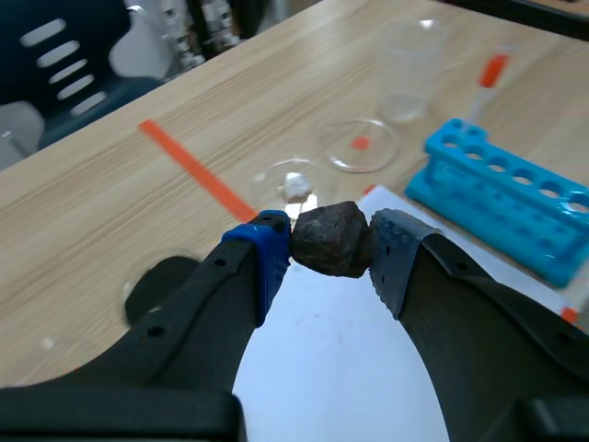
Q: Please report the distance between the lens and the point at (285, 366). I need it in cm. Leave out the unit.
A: 29.0
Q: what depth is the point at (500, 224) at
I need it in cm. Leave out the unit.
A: 33.2
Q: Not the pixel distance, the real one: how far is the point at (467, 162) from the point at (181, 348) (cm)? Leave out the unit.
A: 29.5
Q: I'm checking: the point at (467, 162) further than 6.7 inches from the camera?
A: Yes
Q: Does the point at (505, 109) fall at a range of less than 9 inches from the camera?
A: No
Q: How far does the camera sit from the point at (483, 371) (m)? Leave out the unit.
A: 0.086
